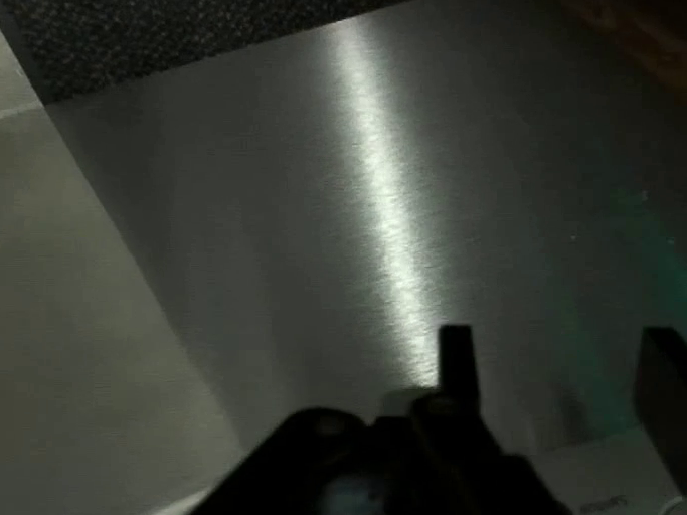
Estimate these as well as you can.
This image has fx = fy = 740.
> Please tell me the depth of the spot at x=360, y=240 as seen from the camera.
16.8 inches
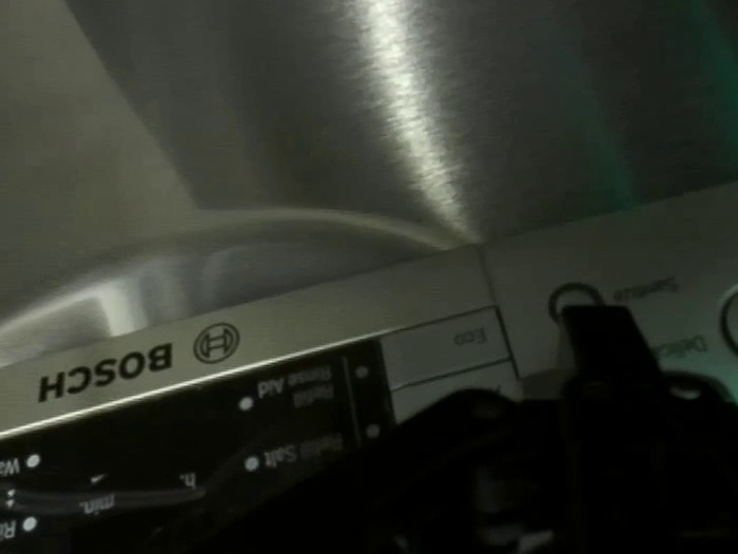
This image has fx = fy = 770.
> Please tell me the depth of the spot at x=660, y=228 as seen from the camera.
7.4 inches
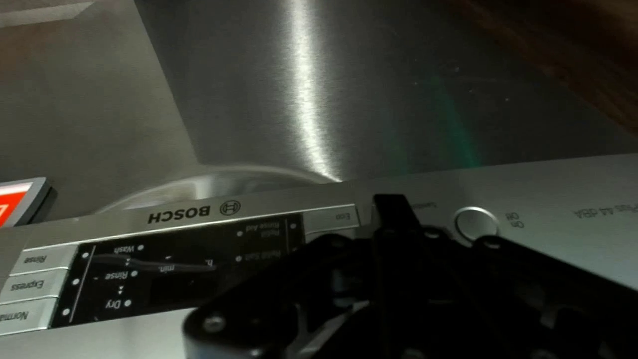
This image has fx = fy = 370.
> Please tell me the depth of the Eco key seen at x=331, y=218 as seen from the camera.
7.7 inches
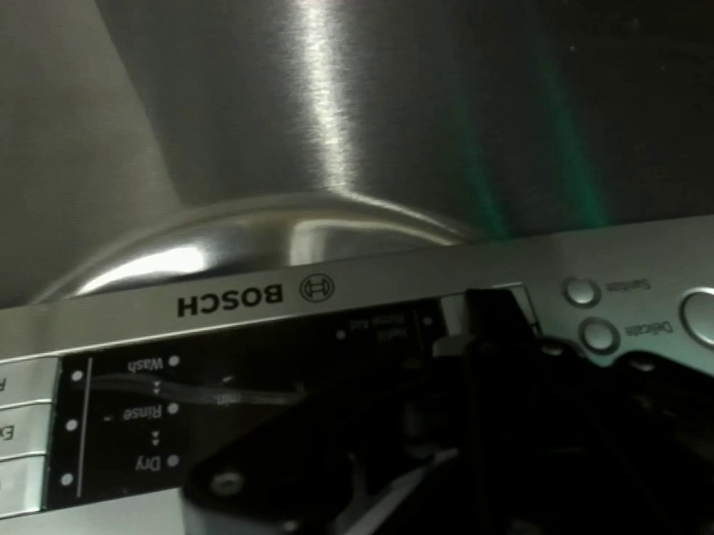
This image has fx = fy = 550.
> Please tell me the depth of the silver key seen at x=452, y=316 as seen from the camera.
7.0 inches
